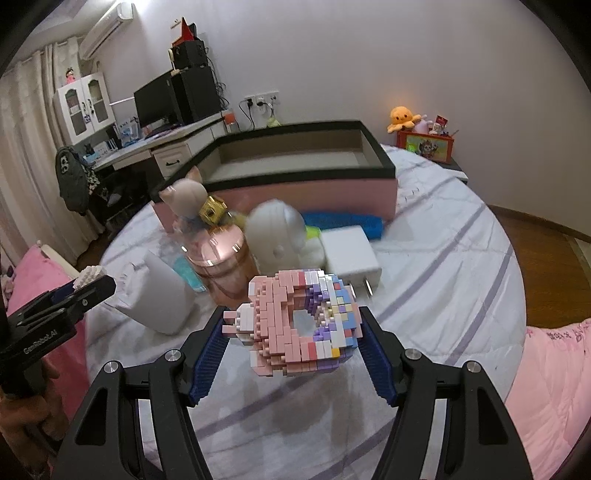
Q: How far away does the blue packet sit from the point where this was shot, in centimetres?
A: 20.7 centimetres
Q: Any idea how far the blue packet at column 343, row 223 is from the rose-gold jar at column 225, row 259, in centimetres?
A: 11.4 centimetres
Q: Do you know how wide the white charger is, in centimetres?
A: 3.8 centimetres
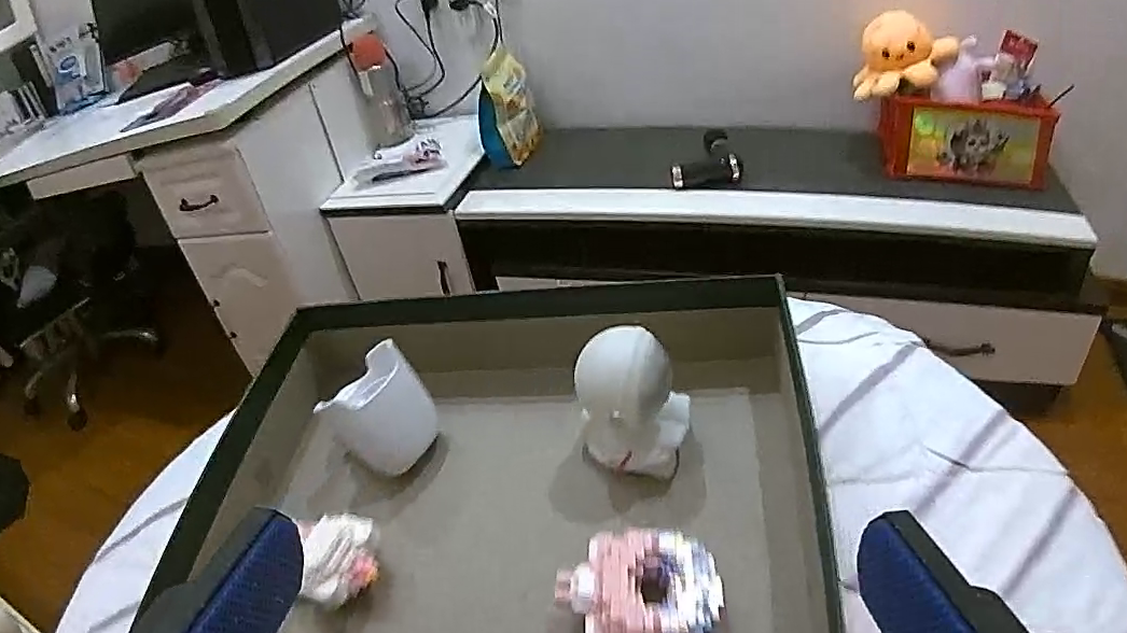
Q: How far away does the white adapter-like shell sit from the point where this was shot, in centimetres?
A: 31.0 centimetres
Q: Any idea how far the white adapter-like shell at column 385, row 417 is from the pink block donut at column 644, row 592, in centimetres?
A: 14.9 centimetres
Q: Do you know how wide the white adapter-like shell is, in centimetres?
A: 5.1 centimetres
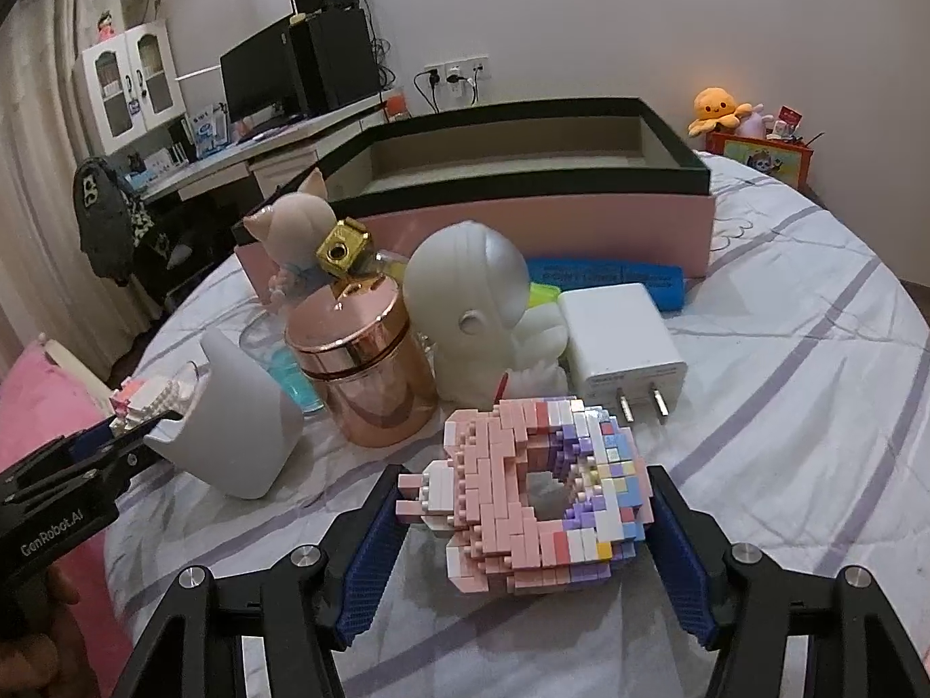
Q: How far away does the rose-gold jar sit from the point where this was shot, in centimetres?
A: 12.7 centimetres
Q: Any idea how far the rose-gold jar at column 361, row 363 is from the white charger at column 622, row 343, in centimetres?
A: 8.9 centimetres
